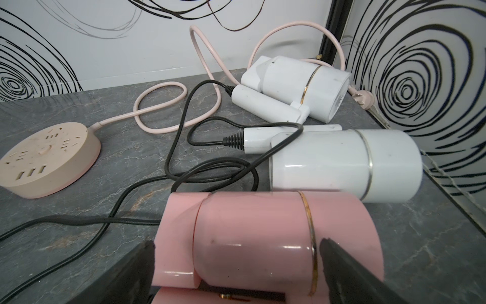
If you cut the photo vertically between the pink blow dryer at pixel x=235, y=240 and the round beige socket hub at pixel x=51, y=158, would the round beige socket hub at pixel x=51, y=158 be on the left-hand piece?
Yes
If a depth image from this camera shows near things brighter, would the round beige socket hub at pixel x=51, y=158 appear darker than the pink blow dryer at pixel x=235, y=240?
Yes
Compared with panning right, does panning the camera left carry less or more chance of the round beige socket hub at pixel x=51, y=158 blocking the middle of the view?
More
